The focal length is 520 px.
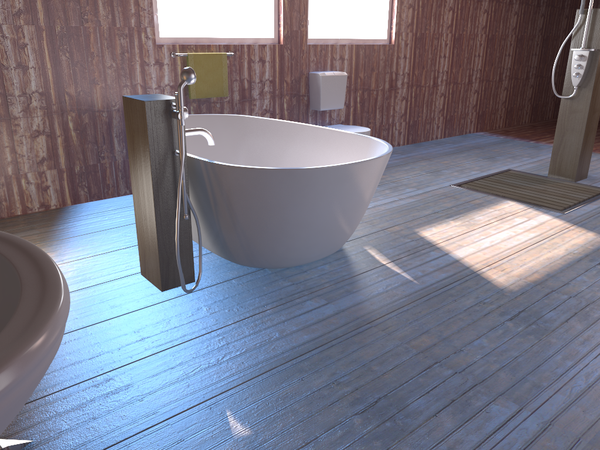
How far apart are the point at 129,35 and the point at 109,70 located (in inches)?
12.1

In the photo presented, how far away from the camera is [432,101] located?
254 inches

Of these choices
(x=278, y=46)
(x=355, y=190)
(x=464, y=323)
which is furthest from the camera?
(x=278, y=46)

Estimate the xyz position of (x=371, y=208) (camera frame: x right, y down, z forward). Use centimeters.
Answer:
(55, -13, 399)

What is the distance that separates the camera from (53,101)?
3.73m

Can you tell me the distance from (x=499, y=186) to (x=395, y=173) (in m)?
0.96

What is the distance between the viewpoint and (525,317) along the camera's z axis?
2443mm

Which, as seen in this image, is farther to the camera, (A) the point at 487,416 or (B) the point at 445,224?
(B) the point at 445,224

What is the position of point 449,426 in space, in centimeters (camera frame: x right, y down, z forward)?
(50, 68, 175)

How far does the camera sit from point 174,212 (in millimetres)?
2576

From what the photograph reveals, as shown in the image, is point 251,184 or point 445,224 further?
point 445,224

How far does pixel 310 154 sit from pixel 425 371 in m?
1.95

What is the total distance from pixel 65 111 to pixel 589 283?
3603mm

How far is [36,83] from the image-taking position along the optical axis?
3.63 m

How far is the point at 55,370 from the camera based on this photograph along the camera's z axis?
6.65 ft

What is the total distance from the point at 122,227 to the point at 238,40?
207cm

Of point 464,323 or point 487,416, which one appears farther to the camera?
point 464,323

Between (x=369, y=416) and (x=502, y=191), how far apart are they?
316cm

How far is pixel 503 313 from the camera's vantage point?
8.13 feet

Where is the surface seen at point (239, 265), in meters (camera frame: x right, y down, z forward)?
(-0.34, 0.23, 2.97)

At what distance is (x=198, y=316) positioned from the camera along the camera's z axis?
2422 millimetres

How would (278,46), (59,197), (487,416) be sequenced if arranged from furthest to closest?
(278,46)
(59,197)
(487,416)

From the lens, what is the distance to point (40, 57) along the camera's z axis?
142 inches
